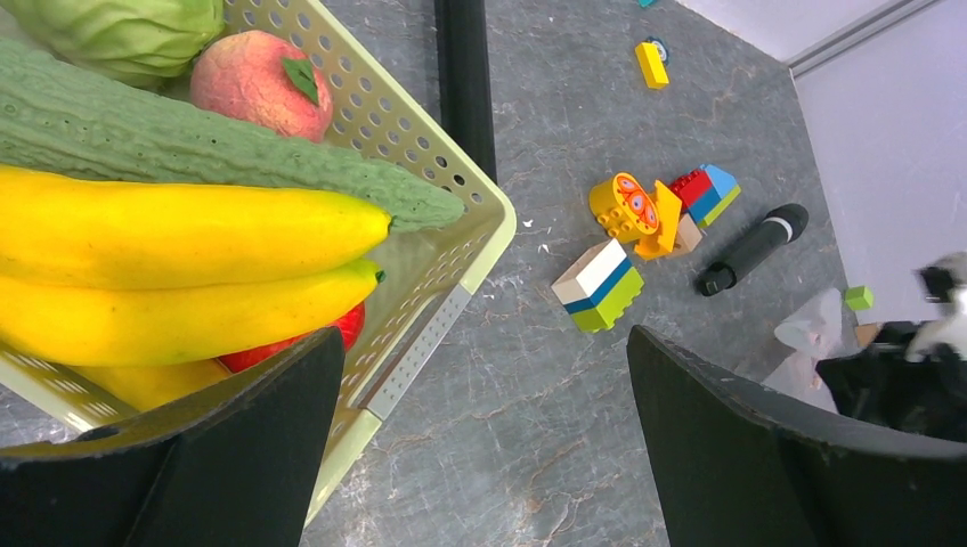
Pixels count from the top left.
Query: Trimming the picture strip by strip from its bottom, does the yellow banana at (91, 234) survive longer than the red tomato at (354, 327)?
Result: Yes
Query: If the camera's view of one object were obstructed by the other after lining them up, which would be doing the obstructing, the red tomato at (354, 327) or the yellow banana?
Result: The yellow banana
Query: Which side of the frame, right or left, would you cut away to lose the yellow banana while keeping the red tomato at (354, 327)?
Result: Left
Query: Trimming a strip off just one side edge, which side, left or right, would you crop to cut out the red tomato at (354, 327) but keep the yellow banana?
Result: Right
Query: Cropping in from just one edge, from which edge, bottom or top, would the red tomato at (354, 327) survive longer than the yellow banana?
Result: Top
